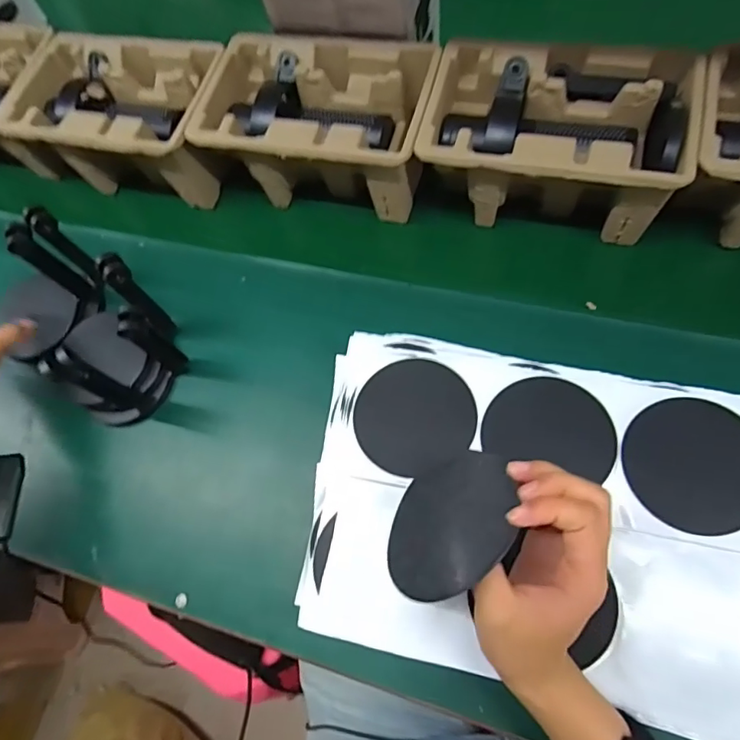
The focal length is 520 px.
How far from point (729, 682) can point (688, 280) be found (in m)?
0.361

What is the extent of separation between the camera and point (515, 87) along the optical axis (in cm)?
47.9

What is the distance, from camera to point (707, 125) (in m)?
0.418

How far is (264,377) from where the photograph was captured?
54.6 centimetres

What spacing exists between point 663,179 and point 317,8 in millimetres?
365

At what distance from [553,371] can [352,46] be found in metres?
0.371

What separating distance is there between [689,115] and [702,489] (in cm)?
29.8

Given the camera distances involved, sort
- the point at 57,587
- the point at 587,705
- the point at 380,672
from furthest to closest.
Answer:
the point at 57,587
the point at 380,672
the point at 587,705

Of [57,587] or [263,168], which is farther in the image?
[57,587]

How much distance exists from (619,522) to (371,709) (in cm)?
32.5

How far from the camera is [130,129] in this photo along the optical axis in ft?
1.707

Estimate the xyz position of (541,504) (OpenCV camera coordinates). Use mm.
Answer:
(91, 71, 276)

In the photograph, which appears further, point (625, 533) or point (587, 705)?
point (625, 533)

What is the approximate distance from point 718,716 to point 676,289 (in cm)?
37.8

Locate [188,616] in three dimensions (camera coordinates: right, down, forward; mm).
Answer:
(-156, 211, 447)

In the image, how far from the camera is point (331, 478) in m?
0.409

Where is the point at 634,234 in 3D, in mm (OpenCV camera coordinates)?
(249, -127, 489)

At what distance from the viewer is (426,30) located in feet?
1.863

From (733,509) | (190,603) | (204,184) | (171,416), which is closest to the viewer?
(733,509)

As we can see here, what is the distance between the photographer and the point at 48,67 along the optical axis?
0.590 meters

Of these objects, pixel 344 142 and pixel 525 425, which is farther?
pixel 344 142

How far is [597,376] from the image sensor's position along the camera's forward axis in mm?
407

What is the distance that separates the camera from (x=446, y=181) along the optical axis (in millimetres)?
559
